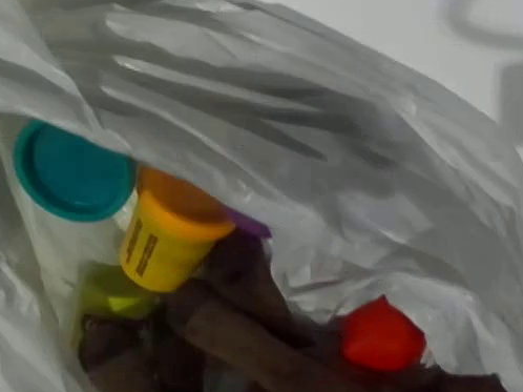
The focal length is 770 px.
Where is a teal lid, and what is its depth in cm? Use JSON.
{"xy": [75, 176], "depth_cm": 32.8}
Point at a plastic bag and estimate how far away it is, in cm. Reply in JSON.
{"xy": [201, 81], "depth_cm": 34.6}
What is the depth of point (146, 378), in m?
0.38
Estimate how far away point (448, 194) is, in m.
0.35
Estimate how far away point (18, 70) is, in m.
0.29
